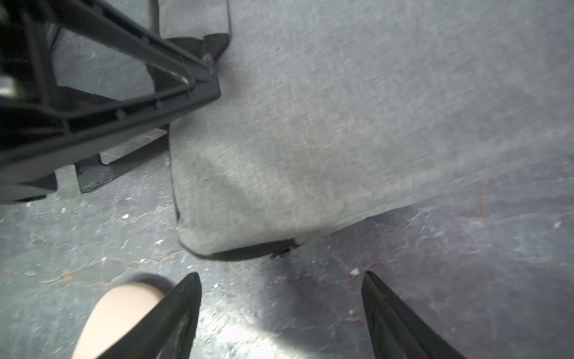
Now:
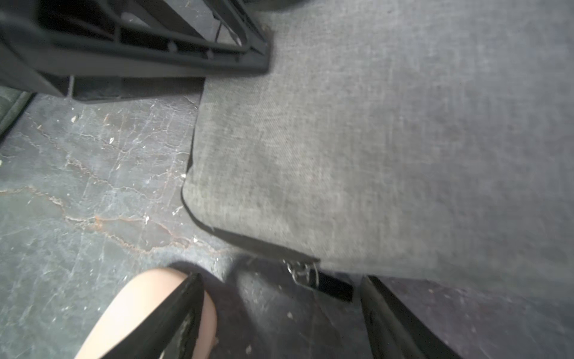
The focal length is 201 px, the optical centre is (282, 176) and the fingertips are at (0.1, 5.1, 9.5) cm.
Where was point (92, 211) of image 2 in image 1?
[60, 270]
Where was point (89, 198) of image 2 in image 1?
[56, 261]
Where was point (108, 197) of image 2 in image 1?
[70, 254]
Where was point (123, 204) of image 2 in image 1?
[84, 254]
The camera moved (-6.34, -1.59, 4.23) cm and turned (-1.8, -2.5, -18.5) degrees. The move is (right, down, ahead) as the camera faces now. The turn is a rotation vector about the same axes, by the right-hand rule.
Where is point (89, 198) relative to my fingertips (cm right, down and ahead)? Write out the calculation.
Same point in image 1: (56, 261)
Lens distortion: small
With the camera's turn undone = (56, 261) rotated by (1.8, 2.5, 18.5) degrees = (63, 180)
Shift in x = 63 - 89 = -26 px
Pixels from centre = 63 - 282 = -219 px
Depth = (focal length * move right - pixels from centre * move ahead) / shift = (201 * (-6.34) - (-219) * 4.23) / (-26) = (-1274.34 - (-926.37)) / (-26) = -347.97 / (-26) = 13.4 cm
Right of the camera = (x - centre x) * depth / focal length = (89 - 282) * 13.4 / 201 = -12.9 cm
Down from the camera = (y - centre y) * depth / focal length = (198 - 176) * 13.4 / 201 = 1.5 cm
Offset = (right, down, depth) - fingertips = (-12.9, 1.5, 13.4) - (0.1, 5.1, 9.5) = (-13.0, -3.6, 3.9) cm
Would closing now pinch that exact spot? no
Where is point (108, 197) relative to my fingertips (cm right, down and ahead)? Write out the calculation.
Same point in image 1: (70, 254)
Lens distortion: small
With the camera's turn undone = (70, 254) rotated by (1.8, 2.5, 18.5) degrees = (77, 178)
Shift in x = 77 - 108 = -31 px
Pixels from centre = 77 - 282 = -205 px
Depth = (focal length * move right - pixels from centre * move ahead) / shift = (201 * (-6.34) - (-205) * 4.23) / (-31) = (-1274.34 - (-867.15)) / (-31) = -407.19 / (-31) = 13.1 cm
Right of the camera: about -11.4 cm
Down from the camera: about 1.2 cm
Offset = (right, down, depth) - fingertips = (-11.4, 1.2, 13.1) - (0.1, 5.1, 9.5) = (-11.5, -3.9, 3.6) cm
Would closing now pinch that exact spot? no
